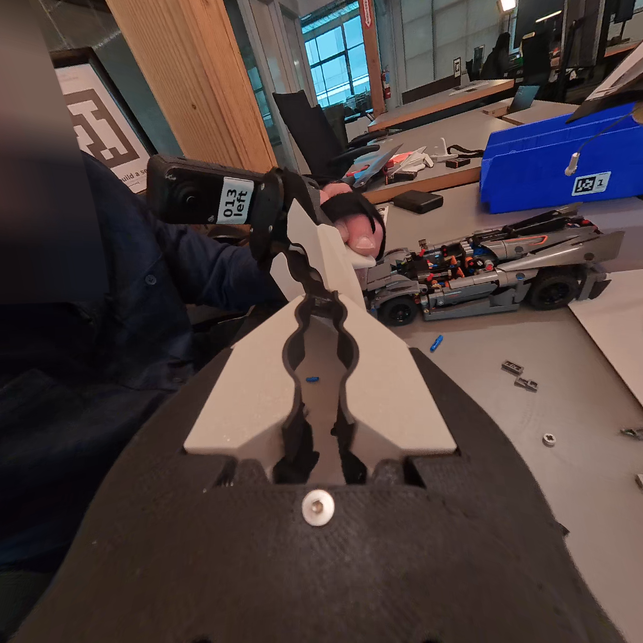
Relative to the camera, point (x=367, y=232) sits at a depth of one hundred ninety-eight millimetres.
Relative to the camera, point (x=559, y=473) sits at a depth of one hundred eighty-nine millimetres.
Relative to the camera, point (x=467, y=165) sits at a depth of six hundred eighty-seven millimetres.
